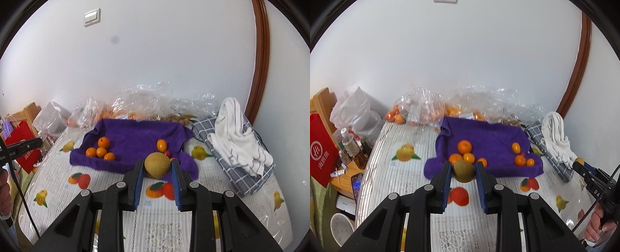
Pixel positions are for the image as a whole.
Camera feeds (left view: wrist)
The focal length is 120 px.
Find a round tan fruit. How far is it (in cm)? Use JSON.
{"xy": [157, 167], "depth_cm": 10.5}
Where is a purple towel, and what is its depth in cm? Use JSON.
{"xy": [135, 135], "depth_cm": 43.0}
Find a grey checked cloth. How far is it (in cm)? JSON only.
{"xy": [240, 182], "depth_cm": 23.7}
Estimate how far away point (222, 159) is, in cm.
30.5
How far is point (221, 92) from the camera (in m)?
0.486
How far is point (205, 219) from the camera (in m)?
0.046
